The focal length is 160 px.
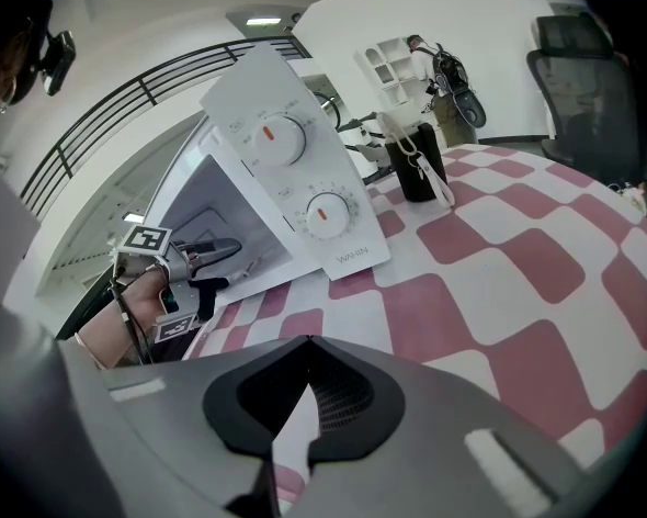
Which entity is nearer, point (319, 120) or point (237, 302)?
point (319, 120)

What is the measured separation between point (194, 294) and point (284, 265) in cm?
12.9

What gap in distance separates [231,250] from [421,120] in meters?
0.351

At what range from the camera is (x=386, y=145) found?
217 mm

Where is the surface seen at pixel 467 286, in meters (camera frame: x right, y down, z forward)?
(0.130, 0.025, 0.122)

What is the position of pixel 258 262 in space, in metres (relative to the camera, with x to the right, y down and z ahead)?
(-0.136, 0.008, 0.329)

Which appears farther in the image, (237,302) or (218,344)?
(237,302)

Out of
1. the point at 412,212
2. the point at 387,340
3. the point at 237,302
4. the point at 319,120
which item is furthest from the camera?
the point at 237,302

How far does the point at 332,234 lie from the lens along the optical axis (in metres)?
0.143

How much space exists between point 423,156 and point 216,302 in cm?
46.6

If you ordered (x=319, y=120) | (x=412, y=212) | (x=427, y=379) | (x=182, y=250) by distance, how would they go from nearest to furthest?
1. (x=427, y=379)
2. (x=319, y=120)
3. (x=182, y=250)
4. (x=412, y=212)

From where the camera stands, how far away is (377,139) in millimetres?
1854

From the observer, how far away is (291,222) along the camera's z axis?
0.157 meters

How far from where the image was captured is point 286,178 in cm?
13.1

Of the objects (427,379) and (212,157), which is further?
(212,157)

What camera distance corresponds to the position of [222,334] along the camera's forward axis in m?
0.272

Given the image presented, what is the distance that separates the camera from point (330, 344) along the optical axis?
0.094 metres

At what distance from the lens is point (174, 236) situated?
12.02 inches

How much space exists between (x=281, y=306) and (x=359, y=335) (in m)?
0.138

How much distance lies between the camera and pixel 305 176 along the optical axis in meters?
0.130

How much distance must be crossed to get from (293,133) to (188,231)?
0.411 m

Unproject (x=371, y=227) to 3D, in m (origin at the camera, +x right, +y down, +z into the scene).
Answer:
(0.046, -0.030, 0.156)

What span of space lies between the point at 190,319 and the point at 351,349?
0.653ft
